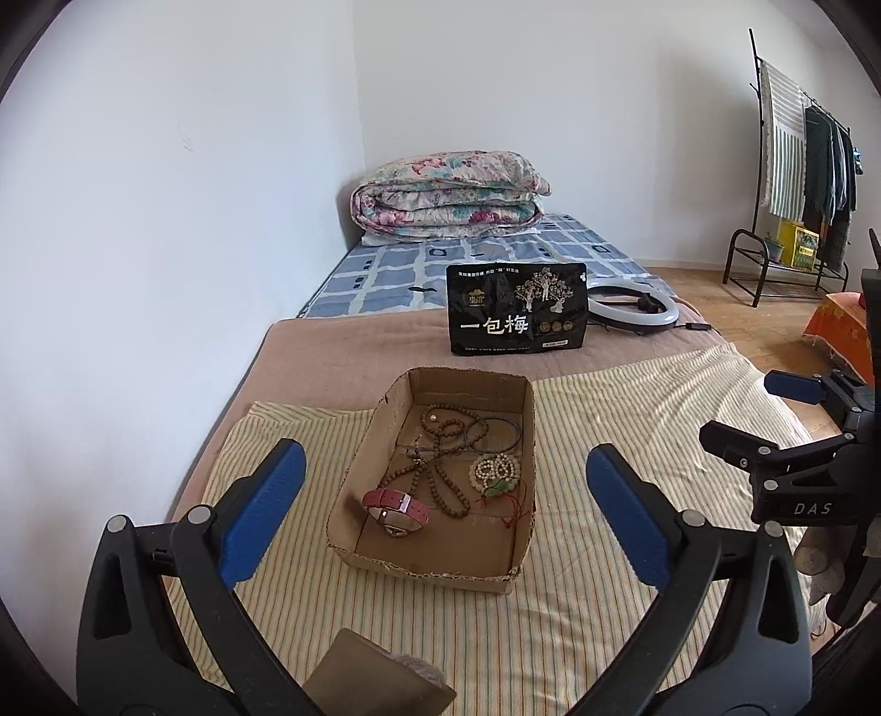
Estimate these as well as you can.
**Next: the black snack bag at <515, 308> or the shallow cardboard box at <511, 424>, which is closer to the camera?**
It's the shallow cardboard box.

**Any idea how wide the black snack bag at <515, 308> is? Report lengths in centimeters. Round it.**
Probably around 15cm.

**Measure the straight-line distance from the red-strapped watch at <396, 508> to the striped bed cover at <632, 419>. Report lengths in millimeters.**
Estimated: 334mm.

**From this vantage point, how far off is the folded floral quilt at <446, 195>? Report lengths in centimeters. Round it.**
That's 115cm.

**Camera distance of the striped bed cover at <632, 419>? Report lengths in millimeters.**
407mm, roughly.

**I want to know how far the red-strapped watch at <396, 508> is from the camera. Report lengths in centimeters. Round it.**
Looks like 27cm.

